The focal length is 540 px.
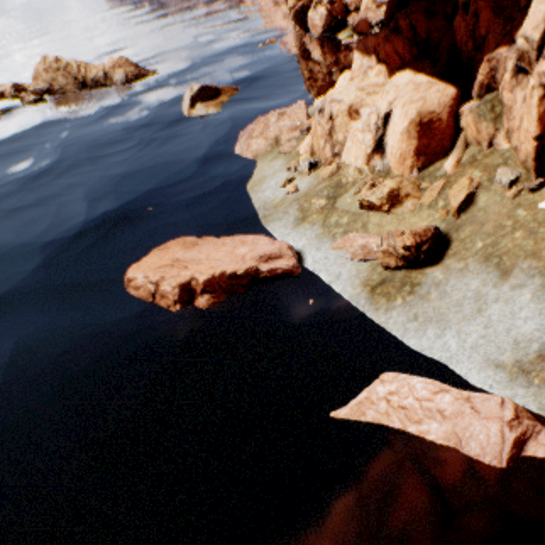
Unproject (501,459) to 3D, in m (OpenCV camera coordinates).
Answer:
(4.07, 3.31, 8.92)

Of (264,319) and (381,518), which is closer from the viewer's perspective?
(381,518)

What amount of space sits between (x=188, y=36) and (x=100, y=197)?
135 ft

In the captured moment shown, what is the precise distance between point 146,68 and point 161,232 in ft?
109

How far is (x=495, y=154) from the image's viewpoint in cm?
1444

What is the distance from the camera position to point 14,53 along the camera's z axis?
74.7 meters

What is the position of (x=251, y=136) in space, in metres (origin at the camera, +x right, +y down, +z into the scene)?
(-0.86, -6.09, 26.44)

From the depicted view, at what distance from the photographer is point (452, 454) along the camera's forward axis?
30.6 feet

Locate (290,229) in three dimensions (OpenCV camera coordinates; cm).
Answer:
(64, -131, 1816)

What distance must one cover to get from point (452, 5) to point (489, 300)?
11.0 meters

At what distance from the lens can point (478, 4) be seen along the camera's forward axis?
15406mm

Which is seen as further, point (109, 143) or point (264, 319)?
point (109, 143)

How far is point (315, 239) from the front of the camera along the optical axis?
16883 millimetres

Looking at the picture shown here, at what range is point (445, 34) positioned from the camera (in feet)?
59.0

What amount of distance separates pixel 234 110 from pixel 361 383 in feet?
79.4

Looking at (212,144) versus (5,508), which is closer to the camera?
(5,508)

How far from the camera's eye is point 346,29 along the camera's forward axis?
45240mm

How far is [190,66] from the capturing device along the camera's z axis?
4598cm

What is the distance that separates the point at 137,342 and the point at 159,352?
0.91 metres

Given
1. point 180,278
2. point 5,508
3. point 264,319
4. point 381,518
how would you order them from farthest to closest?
point 180,278, point 264,319, point 5,508, point 381,518

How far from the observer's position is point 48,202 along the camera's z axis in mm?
25344

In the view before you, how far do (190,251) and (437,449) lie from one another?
1068 centimetres

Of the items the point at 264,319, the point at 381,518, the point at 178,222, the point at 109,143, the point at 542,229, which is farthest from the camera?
the point at 109,143
